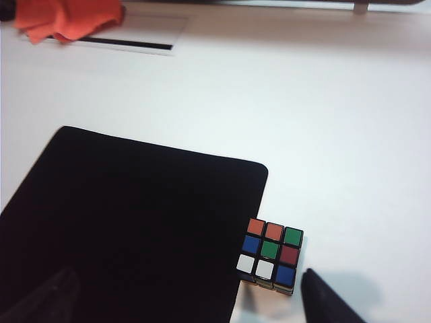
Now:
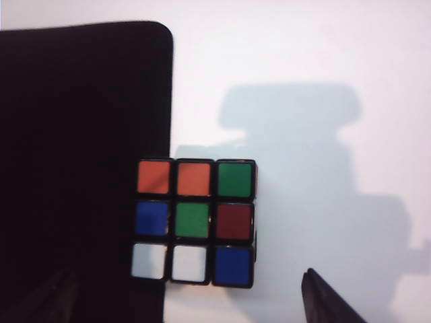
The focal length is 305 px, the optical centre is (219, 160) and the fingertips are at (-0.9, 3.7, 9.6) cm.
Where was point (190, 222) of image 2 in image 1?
[268, 250]
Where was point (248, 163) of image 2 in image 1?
[299, 231]
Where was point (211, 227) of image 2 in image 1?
[278, 255]
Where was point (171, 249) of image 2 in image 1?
[257, 260]
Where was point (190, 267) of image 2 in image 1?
[264, 271]
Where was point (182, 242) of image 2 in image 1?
[263, 259]
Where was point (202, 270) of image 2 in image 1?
[270, 274]
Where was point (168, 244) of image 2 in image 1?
[256, 258]
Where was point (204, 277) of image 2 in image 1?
[270, 277]
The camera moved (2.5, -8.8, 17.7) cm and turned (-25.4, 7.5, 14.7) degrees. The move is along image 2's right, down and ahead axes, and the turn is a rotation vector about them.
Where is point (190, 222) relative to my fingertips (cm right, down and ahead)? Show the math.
In image 1: (268, 250)
Lens distortion: small
Corrected for the turn = (268, 250) rotated by (25.4, -7.5, -14.7) degrees = (230, 103)
Parallax in y = 103 - 222 = -119 px
Pixels from centre = 103 - 160 = -57 px
Depth = (focal length * move down - pixels from centre * move ahead) / parallax = (305 * (-8.8) - (-57) * 17.7) / (-119) = (-2684 - (-1008.9)) / (-119) = -1675.1 / (-119) = 14.1 cm
Right of the camera = (x - centre x) * depth / focal length = (190 - 219) * 14.1 / 305 = -1.3 cm
Down from the camera = (y - centre y) * depth / focal length = (222 - 160) * 14.1 / 305 = 2.9 cm
Offset = (right, down, depth) - fingertips = (-1.3, 2.9, 14.1) - (-0.9, 3.7, 9.6) = (-0.4, -0.8, 4.5) cm
If I closed now, would that point be between the fingertips? no
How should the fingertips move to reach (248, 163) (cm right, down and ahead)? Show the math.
In image 1: (299, 231)
Lens distortion: small
Corrected for the turn = (299, 231) rotated by (25.4, -7.5, -14.7) degrees = (256, 77)
Parallax in y = 77 - 163 = -86 px
Pixels from centre = 77 - 160 = -83 px
Depth = (focal length * move down - pixels from centre * move ahead) / parallax = (305 * (-8.8) - (-83) * 17.7) / (-86) = (-2684 - (-1469.1)) / (-86) = -1214.9 / (-86) = 14.1 cm
Right of the camera = (x - centre x) * depth / focal length = (248 - 219) * 14.1 / 305 = 1.3 cm
Down from the camera = (y - centre y) * depth / focal length = (163 - 160) * 14.1 / 305 = 0.1 cm
Offset = (right, down, depth) - fingertips = (1.3, 0.1, 14.1) - (-0.9, 3.7, 9.6) = (2.2, -3.6, 4.5) cm
If I closed now, would that point be between the fingertips? no
